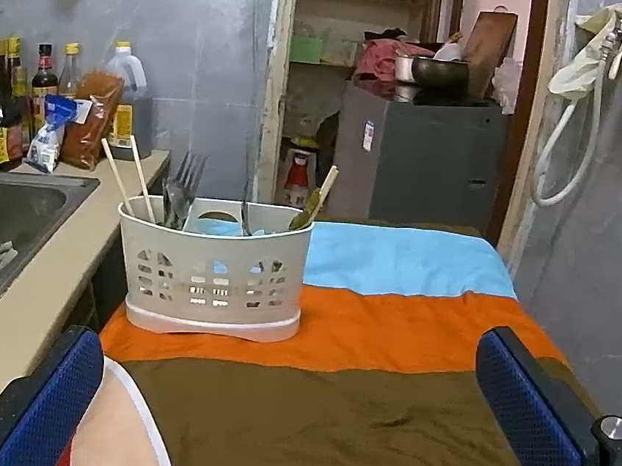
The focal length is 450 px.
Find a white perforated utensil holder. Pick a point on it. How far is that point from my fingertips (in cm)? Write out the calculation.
Where the fingertips would meet: at (283, 320), depth ≈ 13.1 cm
White perforated utensil holder: at (231, 285), depth ≈ 41.8 cm
Ahead = object depth - fingertip depth = 41.8 - 13.1 = 28.7 cm
Right of the fingertips ≈ -5.0 cm
Down from the fingertips ≈ 4.3 cm
Total distance = sqrt(ahead^2 + right^2 + down^2) = sqrt(28.7^2 + (-5.0)^2 + 4.3^2) = 29.4 cm
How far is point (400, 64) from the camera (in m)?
1.70
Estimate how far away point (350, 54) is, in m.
2.16
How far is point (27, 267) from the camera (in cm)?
50.3
